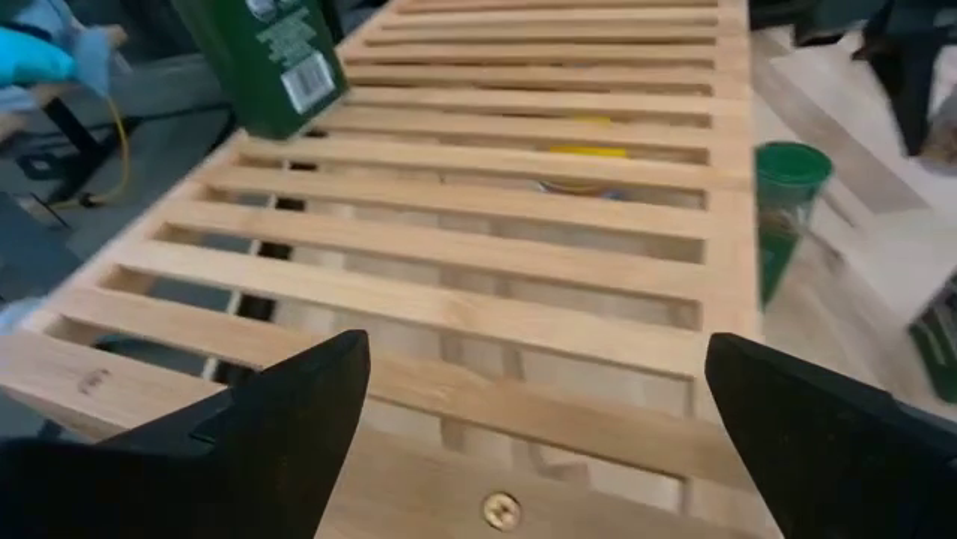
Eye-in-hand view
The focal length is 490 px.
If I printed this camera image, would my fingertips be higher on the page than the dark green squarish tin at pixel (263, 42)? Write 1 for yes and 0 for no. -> 0
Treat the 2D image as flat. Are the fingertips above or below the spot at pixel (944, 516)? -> above
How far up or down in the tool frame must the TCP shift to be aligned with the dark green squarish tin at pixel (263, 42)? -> 8.1 cm up
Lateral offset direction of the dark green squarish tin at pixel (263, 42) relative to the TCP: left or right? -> left
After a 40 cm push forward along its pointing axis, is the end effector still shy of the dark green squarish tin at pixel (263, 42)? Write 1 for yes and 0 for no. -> 0
